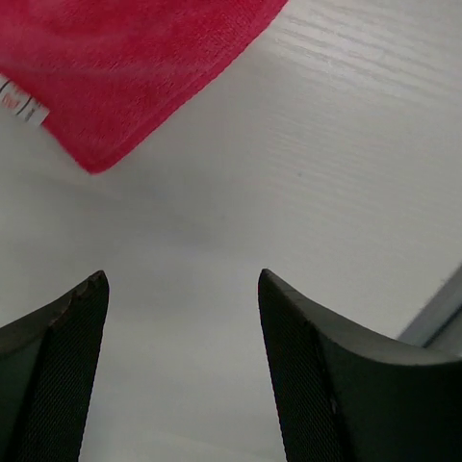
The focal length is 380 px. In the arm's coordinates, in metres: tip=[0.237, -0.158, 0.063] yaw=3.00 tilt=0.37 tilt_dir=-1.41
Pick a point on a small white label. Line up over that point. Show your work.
Small white label: at (16, 102)
Spot straight below the gripper: (194, 215)
Offset right in the picture ≈ -0.080 m
Offset up in the picture ≈ 0.057 m
Picture right, in the arm's axes = (cos(yaw), sin(yaw)) = (cos(3.00), sin(3.00)) = (-0.990, 0.141)
Picture up, in the arm's axes = (-sin(yaw), cos(yaw)) = (-0.141, -0.990)
Move = offset right × picture right + offset up × picture up = -0.080 × (-0.990, 0.141) + 0.057 × (-0.141, -0.990) = (0.071, -0.068) m
Target = tip + move = (0.237, -0.158) + (0.071, -0.068) = (0.308, -0.226) m
Distance to move = √(0.071² + (-0.068)²) = 0.098 m
Already lined up (within 0.02 m)? 0.098 ≥ 0.02, so no
